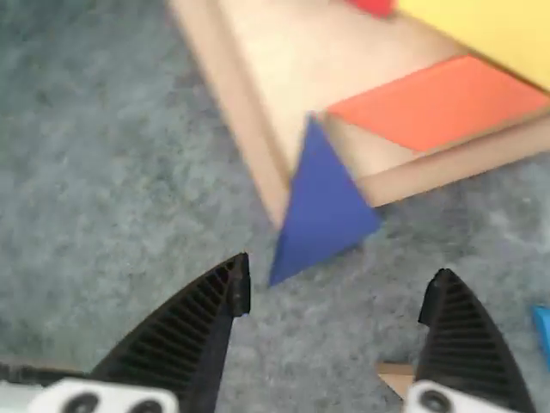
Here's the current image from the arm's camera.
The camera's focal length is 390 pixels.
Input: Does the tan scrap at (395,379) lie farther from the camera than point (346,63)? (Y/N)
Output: Y.
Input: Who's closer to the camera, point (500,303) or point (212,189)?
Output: Point (212,189).
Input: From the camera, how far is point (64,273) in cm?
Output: 16.8 cm.
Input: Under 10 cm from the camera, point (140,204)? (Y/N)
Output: N.
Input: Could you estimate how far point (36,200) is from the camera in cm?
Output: 15.5 cm.
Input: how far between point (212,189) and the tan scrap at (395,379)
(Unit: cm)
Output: 12.4 cm.
